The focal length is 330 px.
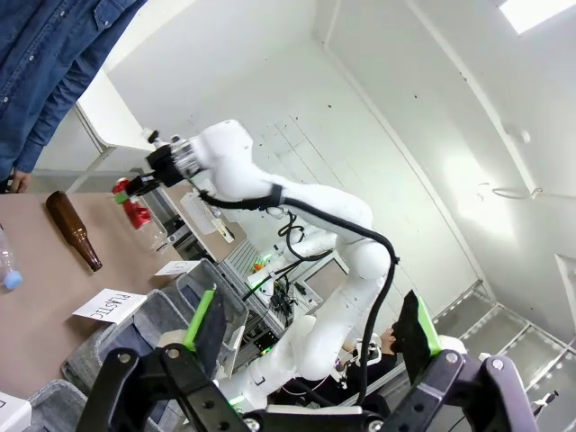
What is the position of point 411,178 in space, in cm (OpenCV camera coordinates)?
(126.2, -43.1, 315.6)

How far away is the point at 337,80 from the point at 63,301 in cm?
319.4

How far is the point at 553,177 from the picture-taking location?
61.16 inches

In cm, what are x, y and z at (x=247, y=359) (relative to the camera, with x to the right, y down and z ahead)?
(-27.3, 92.4, 203.5)

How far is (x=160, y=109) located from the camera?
8.407 ft

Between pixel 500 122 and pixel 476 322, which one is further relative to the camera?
pixel 476 322

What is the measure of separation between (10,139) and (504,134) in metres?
2.395

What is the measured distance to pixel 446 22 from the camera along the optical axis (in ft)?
5.195

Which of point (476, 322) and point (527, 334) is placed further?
point (476, 322)

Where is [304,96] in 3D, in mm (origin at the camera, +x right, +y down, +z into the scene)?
(166, -1245, 3115)

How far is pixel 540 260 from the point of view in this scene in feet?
6.909

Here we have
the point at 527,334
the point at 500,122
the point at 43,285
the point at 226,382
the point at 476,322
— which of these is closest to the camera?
the point at 43,285

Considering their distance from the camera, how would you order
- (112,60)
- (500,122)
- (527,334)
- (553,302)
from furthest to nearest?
(527,334) > (553,302) > (500,122) > (112,60)

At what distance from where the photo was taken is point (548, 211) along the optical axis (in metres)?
1.761

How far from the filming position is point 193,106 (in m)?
2.926

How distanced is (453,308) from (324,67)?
3042 millimetres

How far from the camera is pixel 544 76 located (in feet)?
3.904

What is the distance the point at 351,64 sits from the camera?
2961 mm

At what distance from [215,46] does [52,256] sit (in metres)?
2.232

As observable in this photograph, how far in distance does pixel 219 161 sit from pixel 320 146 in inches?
100.45

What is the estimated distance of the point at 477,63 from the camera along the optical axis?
1.605 meters

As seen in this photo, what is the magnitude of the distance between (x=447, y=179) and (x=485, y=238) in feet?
2.265

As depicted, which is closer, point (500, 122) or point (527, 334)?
point (500, 122)
